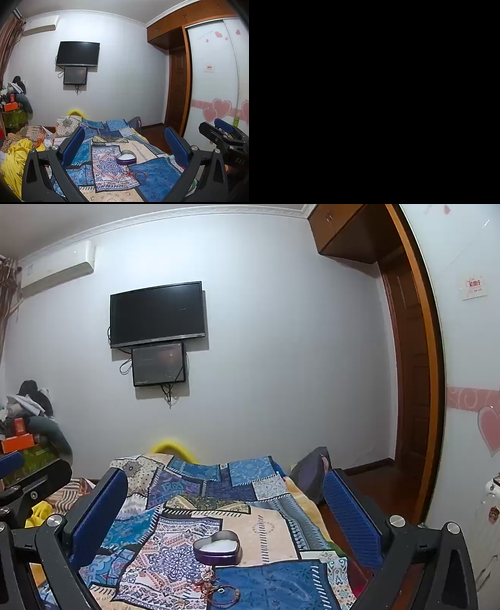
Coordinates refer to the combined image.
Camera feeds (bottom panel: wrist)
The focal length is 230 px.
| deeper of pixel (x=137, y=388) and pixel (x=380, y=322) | Pixel (x=380, y=322). |
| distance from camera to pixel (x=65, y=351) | 4.8 feet. |
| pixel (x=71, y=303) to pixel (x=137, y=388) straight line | 3.3 feet. |
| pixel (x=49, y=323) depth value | 4.6 feet. |
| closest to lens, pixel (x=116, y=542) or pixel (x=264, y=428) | Pixel (x=116, y=542). |
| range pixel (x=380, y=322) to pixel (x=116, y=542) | 8.0 feet. |
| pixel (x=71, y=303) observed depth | 4.7 feet. |
